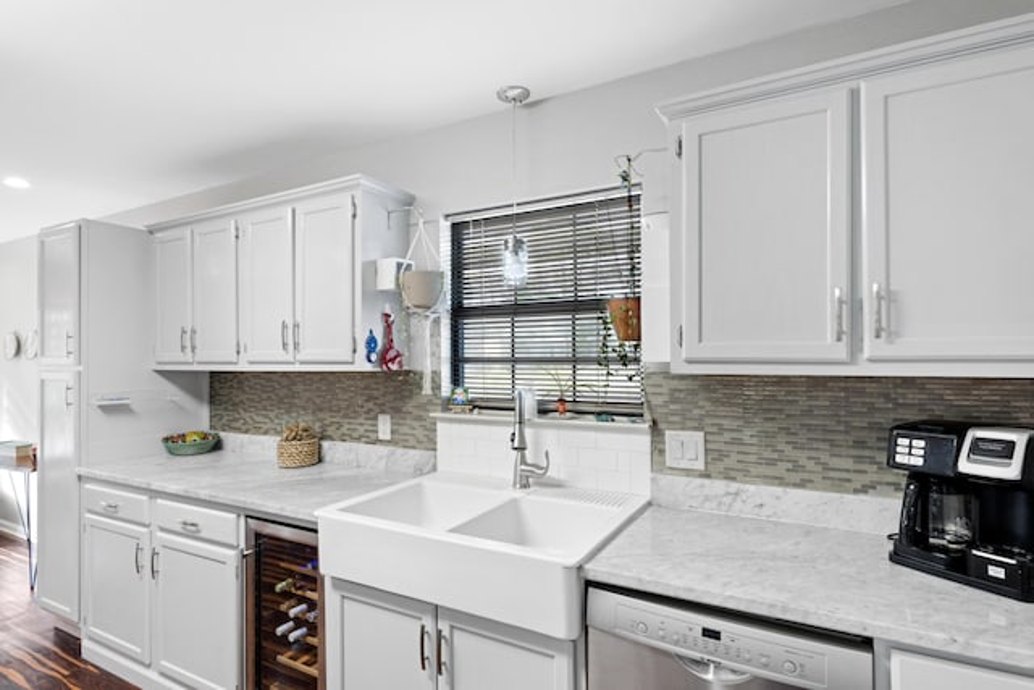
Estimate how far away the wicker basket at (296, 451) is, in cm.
276.8
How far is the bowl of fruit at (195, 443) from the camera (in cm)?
315.0
